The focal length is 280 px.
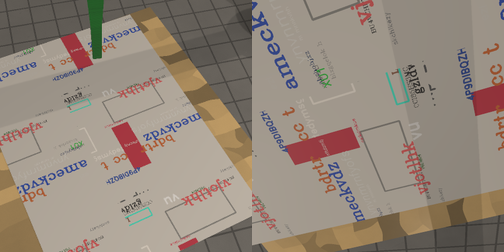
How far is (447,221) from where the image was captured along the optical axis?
257mm

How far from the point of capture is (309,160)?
22.8 cm

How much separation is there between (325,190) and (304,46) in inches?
4.83

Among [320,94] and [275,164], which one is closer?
[320,94]

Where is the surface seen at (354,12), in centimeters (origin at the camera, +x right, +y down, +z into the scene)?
(-1.4, -6.9, 17.3)

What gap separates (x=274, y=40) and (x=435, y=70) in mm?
107

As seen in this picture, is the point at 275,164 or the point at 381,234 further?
the point at 381,234

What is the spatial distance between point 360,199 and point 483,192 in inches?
4.15

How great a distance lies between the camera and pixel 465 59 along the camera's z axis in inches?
7.29

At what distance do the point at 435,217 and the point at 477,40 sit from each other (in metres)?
0.157

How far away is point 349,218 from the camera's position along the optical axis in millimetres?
259

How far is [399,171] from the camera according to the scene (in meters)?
0.231

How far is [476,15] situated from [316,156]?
153mm

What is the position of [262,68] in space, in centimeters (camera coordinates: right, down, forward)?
(-7.8, -3.9, 19.2)

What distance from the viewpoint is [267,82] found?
19.7cm

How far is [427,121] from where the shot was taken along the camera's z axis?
0.683 ft

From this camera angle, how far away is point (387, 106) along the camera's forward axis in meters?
0.203

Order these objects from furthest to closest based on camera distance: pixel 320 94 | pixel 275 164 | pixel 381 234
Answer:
pixel 381 234, pixel 275 164, pixel 320 94

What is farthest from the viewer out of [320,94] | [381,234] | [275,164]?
[381,234]

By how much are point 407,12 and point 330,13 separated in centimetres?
4.7

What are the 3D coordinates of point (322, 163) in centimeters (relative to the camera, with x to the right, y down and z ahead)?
(-4.5, 3.0, 22.9)

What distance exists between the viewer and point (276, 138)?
21.9cm
